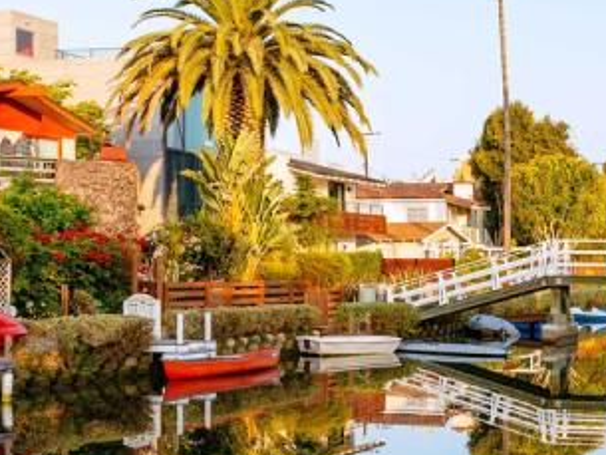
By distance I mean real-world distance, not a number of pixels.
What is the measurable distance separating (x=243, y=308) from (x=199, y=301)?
4.42 feet

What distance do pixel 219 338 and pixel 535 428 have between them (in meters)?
14.3

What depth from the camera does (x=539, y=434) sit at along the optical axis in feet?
71.7

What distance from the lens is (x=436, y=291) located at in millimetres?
43190

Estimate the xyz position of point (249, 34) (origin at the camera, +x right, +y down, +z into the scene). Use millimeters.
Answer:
(-1808, -6765, 45657)

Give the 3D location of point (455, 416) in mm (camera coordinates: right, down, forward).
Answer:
(2997, 3707, 24597)

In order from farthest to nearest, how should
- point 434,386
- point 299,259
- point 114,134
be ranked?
point 114,134
point 299,259
point 434,386

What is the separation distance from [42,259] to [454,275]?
15.7m

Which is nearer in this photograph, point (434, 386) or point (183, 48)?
point (434, 386)

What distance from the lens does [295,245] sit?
147 ft

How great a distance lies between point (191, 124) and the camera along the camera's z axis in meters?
51.8

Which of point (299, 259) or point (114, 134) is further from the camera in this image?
point (114, 134)

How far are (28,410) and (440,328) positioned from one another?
2364cm

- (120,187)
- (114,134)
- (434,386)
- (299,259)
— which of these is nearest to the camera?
(434,386)

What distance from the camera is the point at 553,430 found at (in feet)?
73.4

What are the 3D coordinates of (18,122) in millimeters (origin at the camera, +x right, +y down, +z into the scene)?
(-8902, -3304, 42025)

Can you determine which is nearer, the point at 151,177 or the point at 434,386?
the point at 434,386

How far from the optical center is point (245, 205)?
41.0 metres

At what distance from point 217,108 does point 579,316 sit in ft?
66.0

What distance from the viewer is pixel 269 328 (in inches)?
1509

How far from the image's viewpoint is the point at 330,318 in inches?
1659

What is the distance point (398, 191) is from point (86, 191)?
40.4 meters

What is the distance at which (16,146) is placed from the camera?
4122cm
